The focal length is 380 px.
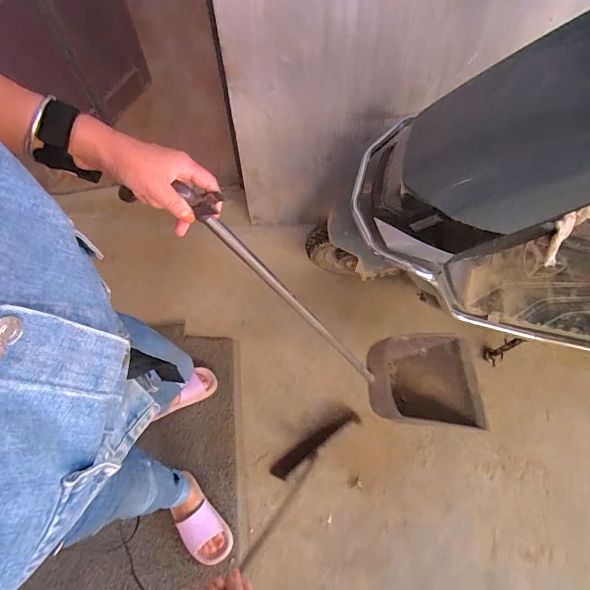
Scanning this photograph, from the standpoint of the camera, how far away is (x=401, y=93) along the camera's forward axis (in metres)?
1.10

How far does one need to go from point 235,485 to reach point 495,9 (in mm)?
1400

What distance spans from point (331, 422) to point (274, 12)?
1.12 m

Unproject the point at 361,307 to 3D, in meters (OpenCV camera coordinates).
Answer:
(0.246, 0.045, 1.407)

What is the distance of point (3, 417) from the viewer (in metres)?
0.20

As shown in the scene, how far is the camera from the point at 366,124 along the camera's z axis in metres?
1.15

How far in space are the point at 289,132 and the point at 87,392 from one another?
3.594ft

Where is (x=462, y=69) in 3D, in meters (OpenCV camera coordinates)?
(0.454, -0.610, 1.033)

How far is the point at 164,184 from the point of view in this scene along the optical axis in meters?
0.43

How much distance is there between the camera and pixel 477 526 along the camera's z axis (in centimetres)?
104.1

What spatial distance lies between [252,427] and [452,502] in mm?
609

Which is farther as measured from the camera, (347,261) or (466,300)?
(347,261)

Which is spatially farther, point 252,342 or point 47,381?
point 252,342

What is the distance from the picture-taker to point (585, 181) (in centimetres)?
54.9

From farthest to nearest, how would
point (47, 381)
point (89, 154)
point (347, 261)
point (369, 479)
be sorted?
point (347, 261) > point (369, 479) > point (89, 154) > point (47, 381)

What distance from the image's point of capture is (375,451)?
1.10 m

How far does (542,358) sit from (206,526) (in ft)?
3.73

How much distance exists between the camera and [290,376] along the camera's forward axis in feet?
4.07

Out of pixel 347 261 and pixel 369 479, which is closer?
pixel 369 479

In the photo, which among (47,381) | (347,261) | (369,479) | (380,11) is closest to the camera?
(47,381)

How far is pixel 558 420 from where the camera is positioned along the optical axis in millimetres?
1170

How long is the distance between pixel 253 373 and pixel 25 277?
106.6 cm

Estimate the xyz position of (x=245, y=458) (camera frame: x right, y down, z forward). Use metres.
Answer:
(-0.145, 0.476, 1.108)
